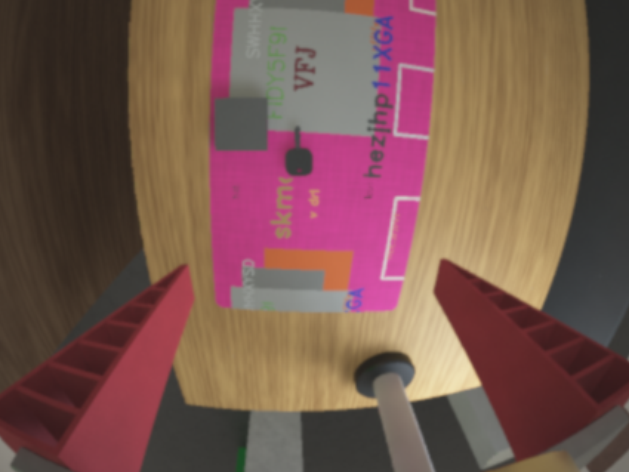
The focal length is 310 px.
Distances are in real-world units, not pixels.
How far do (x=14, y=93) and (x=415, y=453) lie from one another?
0.80 metres

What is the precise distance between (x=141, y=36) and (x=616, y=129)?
67.5cm

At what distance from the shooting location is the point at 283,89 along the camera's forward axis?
0.27 m

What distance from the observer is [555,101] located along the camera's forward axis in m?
0.29

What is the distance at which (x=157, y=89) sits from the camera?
0.26 meters

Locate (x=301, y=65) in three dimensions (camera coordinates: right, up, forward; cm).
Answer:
(-1.1, 15.8, 26.0)

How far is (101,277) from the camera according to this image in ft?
2.29

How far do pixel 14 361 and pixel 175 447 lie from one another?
2366 mm

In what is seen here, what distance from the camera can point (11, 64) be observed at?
292 mm

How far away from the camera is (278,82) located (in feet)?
0.87

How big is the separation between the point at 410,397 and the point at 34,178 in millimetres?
796

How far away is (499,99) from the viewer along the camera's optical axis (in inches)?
11.29

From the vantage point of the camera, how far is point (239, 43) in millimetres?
246

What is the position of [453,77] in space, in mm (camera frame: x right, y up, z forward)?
(149, 159, 275)

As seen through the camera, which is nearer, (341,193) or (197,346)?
(341,193)
